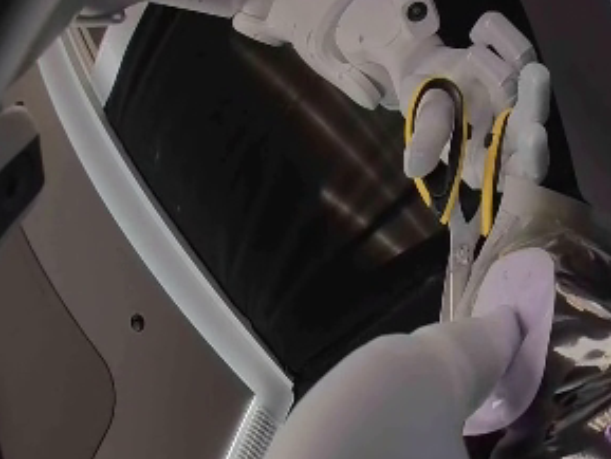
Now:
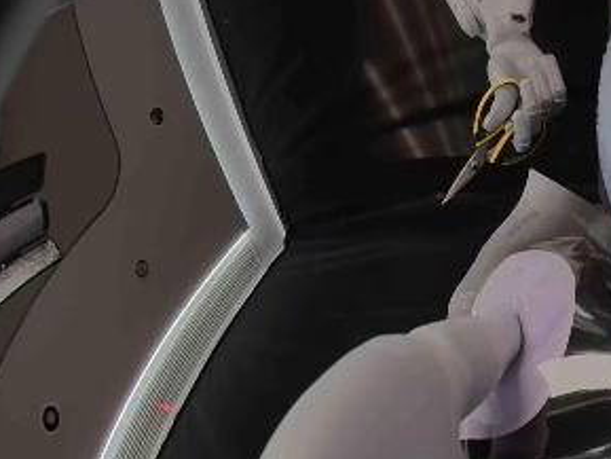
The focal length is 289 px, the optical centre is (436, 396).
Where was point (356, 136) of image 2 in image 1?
[330, 263]
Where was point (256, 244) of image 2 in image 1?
[267, 405]
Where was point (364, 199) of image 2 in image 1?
[358, 320]
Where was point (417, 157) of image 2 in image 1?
[397, 253]
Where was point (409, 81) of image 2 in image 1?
[363, 184]
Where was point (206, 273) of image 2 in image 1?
[225, 453]
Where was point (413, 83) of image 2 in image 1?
[367, 184]
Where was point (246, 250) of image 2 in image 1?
[258, 415]
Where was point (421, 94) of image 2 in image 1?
[379, 191]
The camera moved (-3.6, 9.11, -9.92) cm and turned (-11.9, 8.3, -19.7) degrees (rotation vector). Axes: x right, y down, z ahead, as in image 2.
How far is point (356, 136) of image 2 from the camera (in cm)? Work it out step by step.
Same point in image 1: (330, 263)
Lens distortion: too large to triangulate
Estimated depth ≈ 110.1 cm
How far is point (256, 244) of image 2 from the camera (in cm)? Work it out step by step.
Same point in image 1: (267, 405)
Lens distortion: too large to triangulate
Estimated depth ≈ 137.1 cm
